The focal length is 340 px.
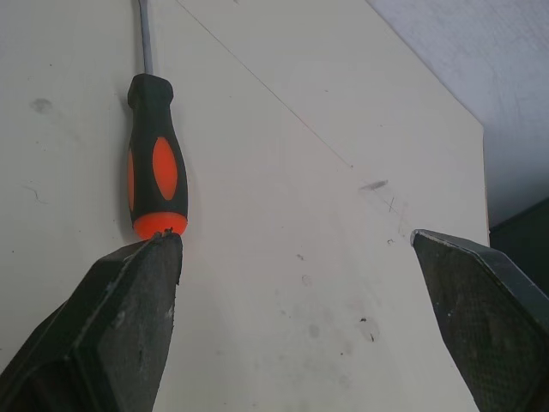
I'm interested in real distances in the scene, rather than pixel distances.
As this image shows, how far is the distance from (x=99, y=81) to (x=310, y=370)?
198 millimetres

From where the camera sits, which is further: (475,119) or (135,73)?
(475,119)

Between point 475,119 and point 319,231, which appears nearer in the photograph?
point 319,231

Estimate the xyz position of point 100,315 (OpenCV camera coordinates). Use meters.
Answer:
(-0.030, 0.019, 0.057)

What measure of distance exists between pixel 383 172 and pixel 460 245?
0.262 metres

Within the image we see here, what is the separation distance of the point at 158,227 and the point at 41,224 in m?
0.046

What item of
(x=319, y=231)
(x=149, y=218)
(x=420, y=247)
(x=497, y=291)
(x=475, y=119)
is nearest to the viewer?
(x=497, y=291)

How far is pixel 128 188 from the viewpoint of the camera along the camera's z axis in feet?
0.542

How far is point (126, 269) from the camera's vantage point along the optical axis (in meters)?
0.067

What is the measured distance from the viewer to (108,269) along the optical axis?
0.220 ft

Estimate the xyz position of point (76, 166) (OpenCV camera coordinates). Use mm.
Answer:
(-93, -18, 158)

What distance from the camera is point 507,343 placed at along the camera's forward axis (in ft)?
0.202

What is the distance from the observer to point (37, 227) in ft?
0.447

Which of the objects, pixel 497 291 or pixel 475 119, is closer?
pixel 497 291

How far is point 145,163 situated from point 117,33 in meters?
0.107

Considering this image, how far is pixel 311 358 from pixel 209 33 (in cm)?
24.9

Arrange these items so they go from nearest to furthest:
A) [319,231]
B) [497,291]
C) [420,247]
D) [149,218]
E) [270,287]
[497,291] < [420,247] < [149,218] < [270,287] < [319,231]

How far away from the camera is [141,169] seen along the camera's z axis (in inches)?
6.34

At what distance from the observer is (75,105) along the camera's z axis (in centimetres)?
17.3

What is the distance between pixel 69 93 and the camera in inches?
6.83

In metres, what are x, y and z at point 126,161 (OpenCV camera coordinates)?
(-0.076, -0.022, 0.174)

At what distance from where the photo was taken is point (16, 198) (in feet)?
0.450

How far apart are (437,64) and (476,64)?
0.060 meters
